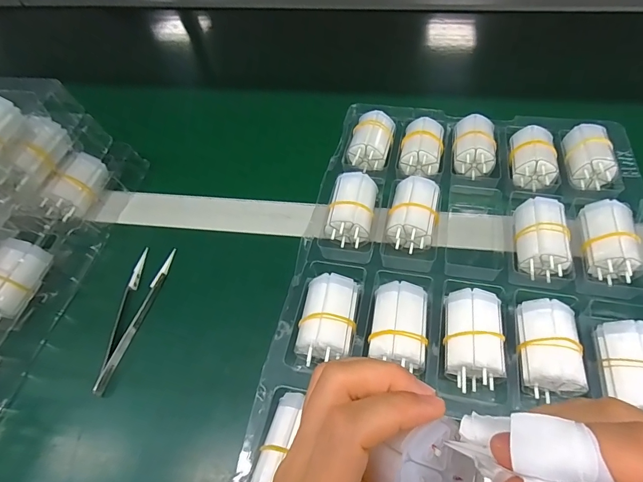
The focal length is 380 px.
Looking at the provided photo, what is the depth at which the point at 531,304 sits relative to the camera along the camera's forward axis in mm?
257

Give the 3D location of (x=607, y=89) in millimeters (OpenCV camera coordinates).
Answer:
(1235, -653, 1511)

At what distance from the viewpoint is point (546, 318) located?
9.70 inches

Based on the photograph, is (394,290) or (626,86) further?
(626,86)

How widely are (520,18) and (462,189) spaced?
183.7 centimetres

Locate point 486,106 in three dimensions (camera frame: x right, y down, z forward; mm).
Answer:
(957, -771, 2093)

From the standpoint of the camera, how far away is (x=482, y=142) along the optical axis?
0.354 metres

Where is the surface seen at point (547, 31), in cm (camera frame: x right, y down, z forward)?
(101.7, -93.6, 159.8)

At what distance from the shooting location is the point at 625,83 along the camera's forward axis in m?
1.458

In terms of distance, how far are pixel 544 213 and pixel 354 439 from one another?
24.6 cm

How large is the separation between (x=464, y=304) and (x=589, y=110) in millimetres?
1866

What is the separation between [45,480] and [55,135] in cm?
29.5

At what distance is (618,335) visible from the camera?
0.233 m

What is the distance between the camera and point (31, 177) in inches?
13.85

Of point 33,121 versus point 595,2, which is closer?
point 33,121

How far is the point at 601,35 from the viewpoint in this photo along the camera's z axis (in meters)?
1.416

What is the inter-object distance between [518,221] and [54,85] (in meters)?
0.410

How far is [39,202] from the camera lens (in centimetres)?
36.5

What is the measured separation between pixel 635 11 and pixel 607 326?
65.20 inches

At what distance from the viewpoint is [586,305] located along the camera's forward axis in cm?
25.9

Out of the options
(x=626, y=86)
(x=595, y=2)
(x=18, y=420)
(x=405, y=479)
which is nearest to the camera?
(x=405, y=479)

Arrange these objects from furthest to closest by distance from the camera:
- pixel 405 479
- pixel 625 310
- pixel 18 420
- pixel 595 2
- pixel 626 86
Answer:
pixel 626 86, pixel 595 2, pixel 18 420, pixel 625 310, pixel 405 479

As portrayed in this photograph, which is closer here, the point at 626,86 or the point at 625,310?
the point at 625,310
